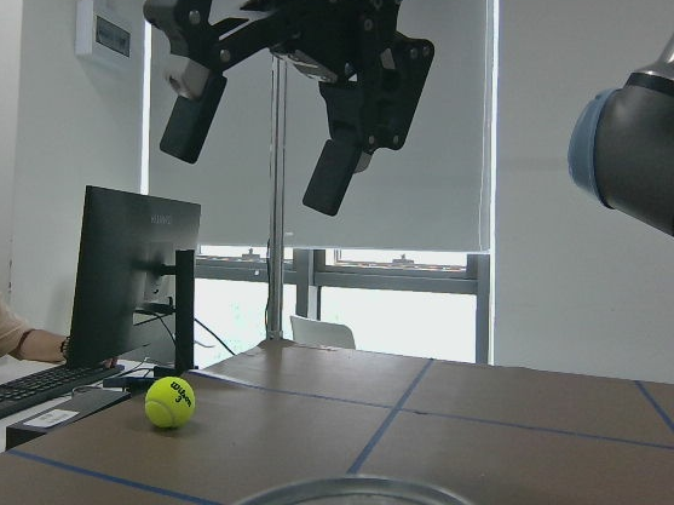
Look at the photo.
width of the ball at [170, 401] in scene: 6.6 cm
